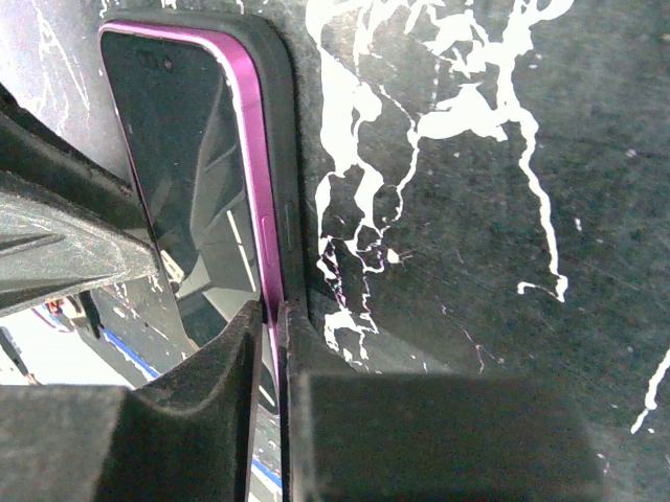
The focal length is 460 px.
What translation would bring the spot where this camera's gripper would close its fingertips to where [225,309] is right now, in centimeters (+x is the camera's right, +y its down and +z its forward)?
(-2.0, 0.3, 2.4)

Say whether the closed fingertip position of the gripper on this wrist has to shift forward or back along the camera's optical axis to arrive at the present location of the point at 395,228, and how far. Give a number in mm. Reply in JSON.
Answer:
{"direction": "back", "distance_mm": 22}

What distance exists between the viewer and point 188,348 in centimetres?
26.1

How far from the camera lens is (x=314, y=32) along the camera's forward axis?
109 mm

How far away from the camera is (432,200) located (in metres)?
0.11

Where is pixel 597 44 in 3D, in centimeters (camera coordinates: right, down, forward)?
(4.4, -3.5, 8.0)

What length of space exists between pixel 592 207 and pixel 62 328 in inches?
19.65

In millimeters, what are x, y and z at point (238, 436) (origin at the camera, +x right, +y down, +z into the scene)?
(-19, 36, 86)

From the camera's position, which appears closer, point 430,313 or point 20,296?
point 430,313

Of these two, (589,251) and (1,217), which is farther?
(1,217)

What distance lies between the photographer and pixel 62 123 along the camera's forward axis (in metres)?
0.21

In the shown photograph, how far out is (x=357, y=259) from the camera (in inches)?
5.52

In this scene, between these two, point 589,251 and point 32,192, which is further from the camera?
point 32,192

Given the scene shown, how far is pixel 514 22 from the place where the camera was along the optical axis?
8.5cm

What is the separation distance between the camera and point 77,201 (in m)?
0.18

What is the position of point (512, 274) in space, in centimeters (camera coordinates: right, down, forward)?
(4.2, 0.6, 11.2)

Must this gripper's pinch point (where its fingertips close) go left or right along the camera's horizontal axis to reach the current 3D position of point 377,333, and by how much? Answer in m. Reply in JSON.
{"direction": "right", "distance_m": 0.036}

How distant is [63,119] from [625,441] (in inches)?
9.85

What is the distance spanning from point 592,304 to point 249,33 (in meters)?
0.10

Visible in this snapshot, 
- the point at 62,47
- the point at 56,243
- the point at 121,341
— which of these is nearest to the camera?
the point at 56,243

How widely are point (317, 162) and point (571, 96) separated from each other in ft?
0.21

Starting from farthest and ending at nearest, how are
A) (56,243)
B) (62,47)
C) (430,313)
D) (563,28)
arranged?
(62,47) → (56,243) → (430,313) → (563,28)

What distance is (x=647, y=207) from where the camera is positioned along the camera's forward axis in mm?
89

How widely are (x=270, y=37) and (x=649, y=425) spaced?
0.13 metres

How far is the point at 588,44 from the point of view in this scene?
0.266 ft

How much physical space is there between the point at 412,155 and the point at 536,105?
0.095 ft

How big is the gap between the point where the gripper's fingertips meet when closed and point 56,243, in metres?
0.08
